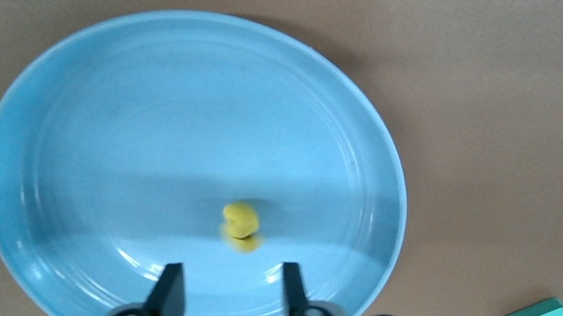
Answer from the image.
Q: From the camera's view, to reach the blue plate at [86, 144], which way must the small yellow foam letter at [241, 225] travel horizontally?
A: left
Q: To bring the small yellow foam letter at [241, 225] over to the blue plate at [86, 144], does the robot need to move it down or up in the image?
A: up
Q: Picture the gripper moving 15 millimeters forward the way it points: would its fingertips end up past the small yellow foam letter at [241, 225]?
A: no
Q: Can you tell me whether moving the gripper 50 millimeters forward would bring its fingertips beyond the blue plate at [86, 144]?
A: yes
